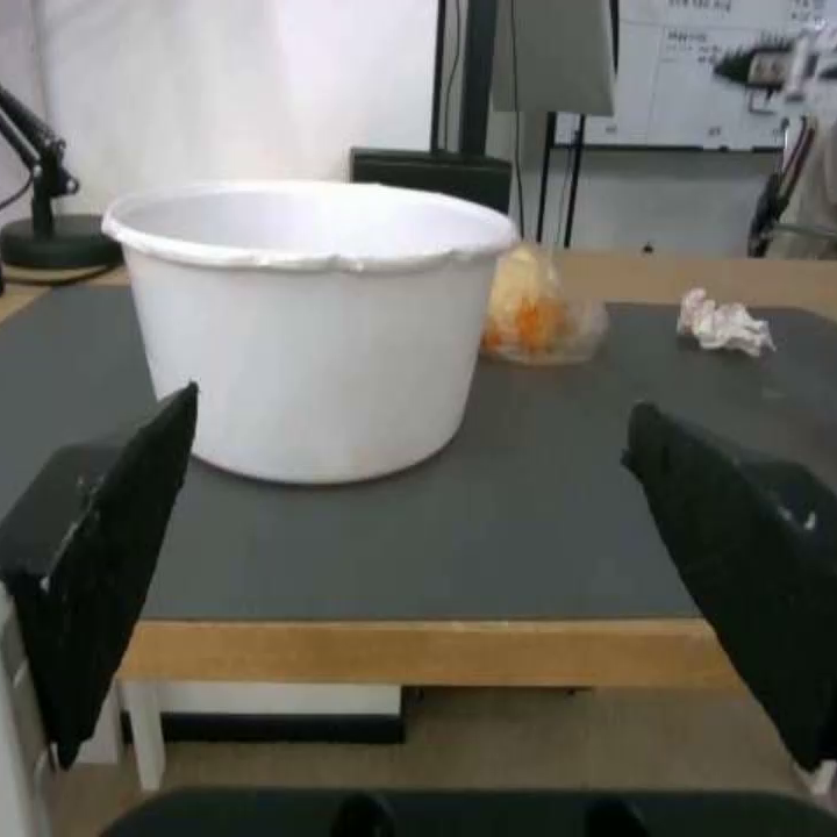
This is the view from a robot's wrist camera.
Operator: How long is the crumpled tissue at (727, 326), measured along its longest visible side? Tell me briefly.
Robot: Looks like 8.8 cm.
Operator: What does the crumpled tissue at (727, 326) measure across? Tell me briefly.
Robot: Somewhere near 4.1 cm.
